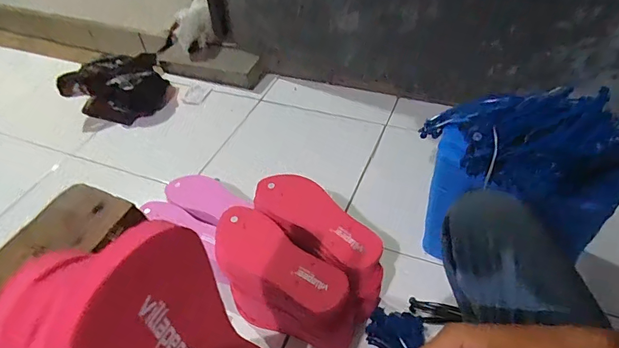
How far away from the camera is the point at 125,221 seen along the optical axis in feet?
0.786

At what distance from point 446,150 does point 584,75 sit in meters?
0.488

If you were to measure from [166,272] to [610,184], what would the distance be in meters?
0.619

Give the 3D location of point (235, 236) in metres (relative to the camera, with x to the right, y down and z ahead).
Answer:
(-0.117, 0.100, 0.658)

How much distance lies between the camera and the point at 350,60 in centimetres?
116.5

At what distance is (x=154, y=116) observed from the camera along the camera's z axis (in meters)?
1.215

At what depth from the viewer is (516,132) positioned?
0.596 meters

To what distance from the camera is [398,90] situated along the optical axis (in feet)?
3.930

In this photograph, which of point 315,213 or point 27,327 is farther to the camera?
point 315,213

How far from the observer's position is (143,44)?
1604 mm

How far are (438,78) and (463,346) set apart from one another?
963 mm

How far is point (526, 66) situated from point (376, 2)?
0.394 meters

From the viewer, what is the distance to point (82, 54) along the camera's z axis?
178.4 cm

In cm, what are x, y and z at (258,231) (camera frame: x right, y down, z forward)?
(-8.3, 9.2, 66.6)

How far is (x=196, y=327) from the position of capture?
22.1cm

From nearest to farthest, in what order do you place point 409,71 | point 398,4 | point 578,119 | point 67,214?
point 67,214 → point 578,119 → point 398,4 → point 409,71

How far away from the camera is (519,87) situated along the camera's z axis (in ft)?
3.489

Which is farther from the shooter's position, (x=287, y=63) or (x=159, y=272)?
(x=287, y=63)

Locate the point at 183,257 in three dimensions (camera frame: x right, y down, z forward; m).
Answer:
(-0.060, 0.040, 0.195)

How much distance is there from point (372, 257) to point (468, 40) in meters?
0.675

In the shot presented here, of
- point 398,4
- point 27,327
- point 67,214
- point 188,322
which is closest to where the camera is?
point 27,327

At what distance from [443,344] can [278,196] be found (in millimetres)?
431

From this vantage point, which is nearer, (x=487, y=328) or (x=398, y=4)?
(x=487, y=328)
